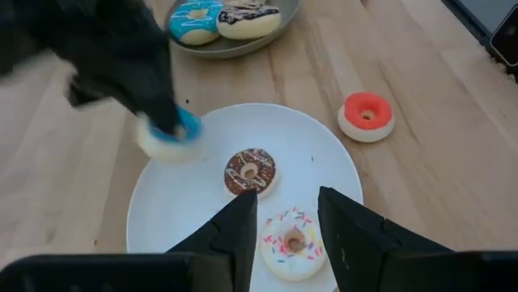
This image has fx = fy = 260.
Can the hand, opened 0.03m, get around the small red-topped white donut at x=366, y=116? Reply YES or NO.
NO.
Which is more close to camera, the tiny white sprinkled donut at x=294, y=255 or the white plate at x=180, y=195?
The tiny white sprinkled donut.
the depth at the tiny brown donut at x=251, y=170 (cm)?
22.8cm.
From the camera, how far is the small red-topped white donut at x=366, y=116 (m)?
0.245m.
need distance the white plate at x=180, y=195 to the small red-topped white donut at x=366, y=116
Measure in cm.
18.9cm.
